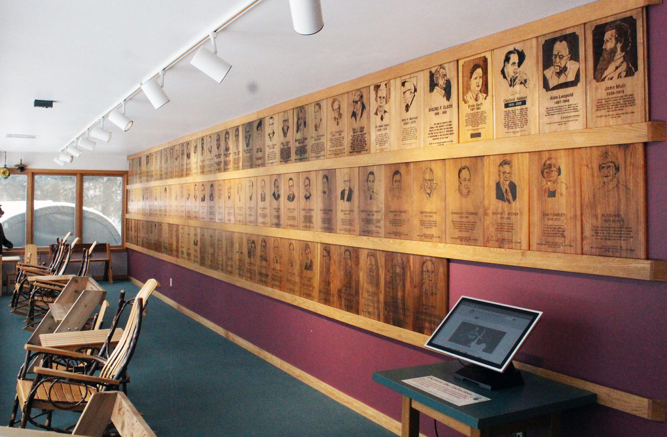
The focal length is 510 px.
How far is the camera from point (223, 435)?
130 inches

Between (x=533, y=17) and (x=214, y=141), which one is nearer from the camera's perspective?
(x=533, y=17)

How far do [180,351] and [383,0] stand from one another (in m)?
4.08

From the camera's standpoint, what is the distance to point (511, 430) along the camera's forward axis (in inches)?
78.4

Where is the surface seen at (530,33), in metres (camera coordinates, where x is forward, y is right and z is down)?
(2.54, 0.99, -0.93)

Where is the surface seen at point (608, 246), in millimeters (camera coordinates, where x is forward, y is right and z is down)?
(2232, 1211, 124)

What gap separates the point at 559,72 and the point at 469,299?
1.17 metres

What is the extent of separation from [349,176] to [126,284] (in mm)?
7115

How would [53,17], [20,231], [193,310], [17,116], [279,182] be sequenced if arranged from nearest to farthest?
[53,17], [279,182], [17,116], [193,310], [20,231]

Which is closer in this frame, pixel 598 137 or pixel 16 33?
pixel 598 137

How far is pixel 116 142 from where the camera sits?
26.0 ft

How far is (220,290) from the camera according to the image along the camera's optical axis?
5.93m

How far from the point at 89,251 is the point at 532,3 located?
612 centimetres

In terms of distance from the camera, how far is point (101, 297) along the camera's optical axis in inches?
157

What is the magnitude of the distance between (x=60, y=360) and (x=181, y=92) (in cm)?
270

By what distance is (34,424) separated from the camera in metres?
2.55

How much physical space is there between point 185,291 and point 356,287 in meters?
3.99

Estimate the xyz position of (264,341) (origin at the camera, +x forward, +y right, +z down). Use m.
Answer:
(4.96, -0.67, 1.20)

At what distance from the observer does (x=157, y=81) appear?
396 centimetres

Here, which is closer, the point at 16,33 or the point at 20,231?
the point at 16,33

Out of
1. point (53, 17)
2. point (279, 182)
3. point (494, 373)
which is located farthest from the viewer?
point (279, 182)

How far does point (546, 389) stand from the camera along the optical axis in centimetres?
221

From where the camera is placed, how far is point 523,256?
2543mm
